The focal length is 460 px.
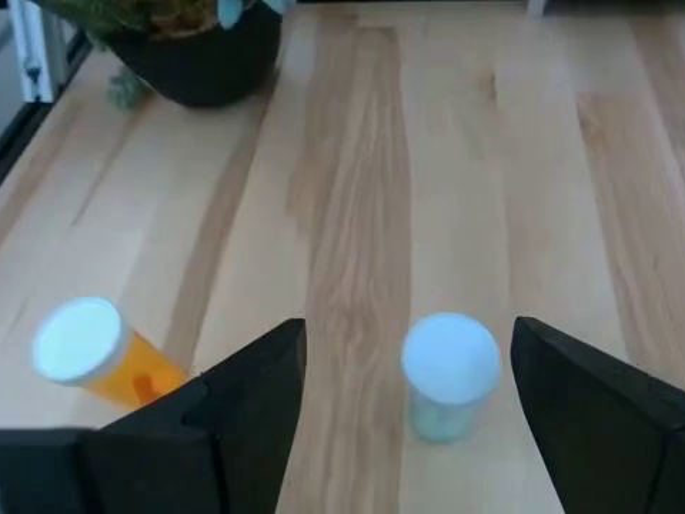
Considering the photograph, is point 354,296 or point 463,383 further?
point 354,296

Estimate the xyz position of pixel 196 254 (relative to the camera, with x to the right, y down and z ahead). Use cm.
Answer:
(-7.0, -0.1, 22.7)

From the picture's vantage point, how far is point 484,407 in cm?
17.3

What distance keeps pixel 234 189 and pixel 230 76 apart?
64mm

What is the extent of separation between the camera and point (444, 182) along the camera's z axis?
0.767 feet

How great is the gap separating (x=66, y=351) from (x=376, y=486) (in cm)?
11.0

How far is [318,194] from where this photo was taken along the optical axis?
0.239m

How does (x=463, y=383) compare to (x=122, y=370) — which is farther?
(x=122, y=370)

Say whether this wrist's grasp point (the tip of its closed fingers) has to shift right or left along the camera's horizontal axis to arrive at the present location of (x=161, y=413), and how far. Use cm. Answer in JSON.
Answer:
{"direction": "left", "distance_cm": 4.2}

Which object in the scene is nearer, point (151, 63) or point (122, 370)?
point (122, 370)

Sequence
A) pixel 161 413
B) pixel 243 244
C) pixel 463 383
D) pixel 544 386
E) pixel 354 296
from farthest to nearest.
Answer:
1. pixel 243 244
2. pixel 354 296
3. pixel 463 383
4. pixel 544 386
5. pixel 161 413

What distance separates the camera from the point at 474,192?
0.748 feet

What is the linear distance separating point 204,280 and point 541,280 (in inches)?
6.01

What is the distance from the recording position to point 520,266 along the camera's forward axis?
20.3 centimetres

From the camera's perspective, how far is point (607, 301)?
18.8 centimetres

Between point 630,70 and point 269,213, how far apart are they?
226mm

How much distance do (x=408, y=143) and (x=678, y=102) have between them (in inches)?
6.00

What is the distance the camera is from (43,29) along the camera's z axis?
296 mm

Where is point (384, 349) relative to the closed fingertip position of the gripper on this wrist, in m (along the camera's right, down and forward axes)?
(0.001, 0.019, 0.082)

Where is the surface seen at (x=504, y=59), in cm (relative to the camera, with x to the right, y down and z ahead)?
(10.1, -12.3, 28.0)

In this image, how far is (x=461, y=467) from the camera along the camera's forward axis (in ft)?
0.534

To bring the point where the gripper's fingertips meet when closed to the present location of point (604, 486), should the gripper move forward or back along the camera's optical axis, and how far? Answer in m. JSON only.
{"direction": "back", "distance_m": 0.040}

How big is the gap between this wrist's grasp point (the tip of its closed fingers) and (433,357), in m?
0.018

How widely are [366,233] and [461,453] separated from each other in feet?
0.347

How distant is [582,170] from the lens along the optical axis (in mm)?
227

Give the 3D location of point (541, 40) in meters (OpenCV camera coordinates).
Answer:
(0.127, -0.138, 0.285)

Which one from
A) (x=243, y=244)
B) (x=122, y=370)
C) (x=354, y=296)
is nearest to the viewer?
(x=122, y=370)
